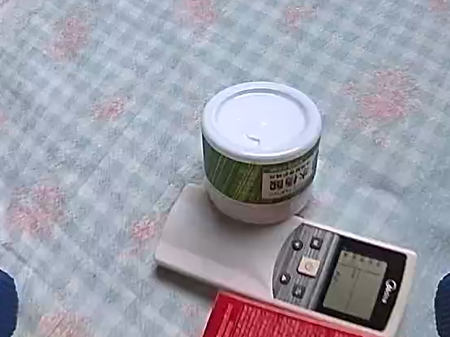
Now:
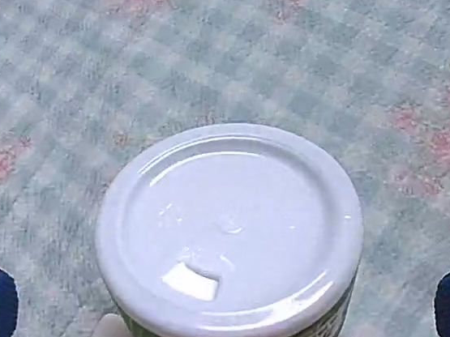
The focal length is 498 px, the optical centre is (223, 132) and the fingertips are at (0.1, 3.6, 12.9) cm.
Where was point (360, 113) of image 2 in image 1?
[325, 86]
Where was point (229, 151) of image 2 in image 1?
[260, 93]
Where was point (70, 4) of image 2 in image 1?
[152, 15]
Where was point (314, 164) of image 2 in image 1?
[300, 99]
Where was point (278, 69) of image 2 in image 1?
[282, 61]
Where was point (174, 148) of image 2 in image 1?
[234, 91]
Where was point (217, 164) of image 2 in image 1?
[255, 98]
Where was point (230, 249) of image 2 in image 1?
[262, 130]
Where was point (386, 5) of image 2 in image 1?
[344, 27]
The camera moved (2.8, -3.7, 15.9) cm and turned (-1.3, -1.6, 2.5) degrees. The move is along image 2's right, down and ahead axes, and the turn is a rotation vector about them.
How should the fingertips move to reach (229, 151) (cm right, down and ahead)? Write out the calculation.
Match in image 1: (260, 93)
Lens distortion: small
Corrected for the turn = (260, 93) rotated by (1.3, 1.6, -2.5) degrees = (272, 80)
Shift in y = 80 − 151 = -71 px
Pixels from centre = 80 − 132 = -52 px
Depth = (focal length × move down − pixels from centre × move ahead) ÷ shift = (498 × (-3.7) − (-52) × 15.9) ÷ (-71) = (-1842.6 − (-826.8)) ÷ (-71) = -1015.8 ÷ (-71) = 14.3 cm
Right of the camera = (x − centre x) × depth ÷ focal length = (229 − 223) × 14.3 ÷ 498 = 0.2 cm
Down from the camera = (y − centre y) × depth ÷ focal length = (151 − 132) × 14.3 ÷ 498 = 0.5 cm
Offset = (right, down, depth) − fingertips = (0.2, 0.5, 14.3) − (0.1, 3.6, 12.9) = (0.1, -3.1, 1.4) cm
Would closing now pinch that exact spot? no
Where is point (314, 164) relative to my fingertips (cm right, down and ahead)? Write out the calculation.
Match in image 1: (300, 99)
Lens distortion: small
Corrected for the turn = (300, 99) rotated by (1.3, 1.6, -2.5) degrees = (313, 84)
Shift in y = 84 − 164 = -80 px
Pixels from centre = 84 − 132 = -48 px
Depth = (focal length × move down − pixels from centre × move ahead) ÷ shift = (498 × (-3.7) − (-48) × 15.9) ÷ (-80) = (-1842.6 − (-763.2)) ÷ (-80) = -1079.4 ÷ (-80) = 13.5 cm
Right of the camera = (x − centre x) × depth ÷ focal length = (314 − 223) × 13.5 ÷ 498 = 2.5 cm
Down from the camera = (y − centre y) × depth ÷ focal length = (164 − 132) × 13.5 ÷ 498 = 0.9 cm
Offset = (right, down, depth) − fingertips = (2.5, 0.9, 13.5) − (0.1, 3.6, 12.9) = (2.4, -2.7, 0.6) cm
Would closing now pinch that exact spot? no
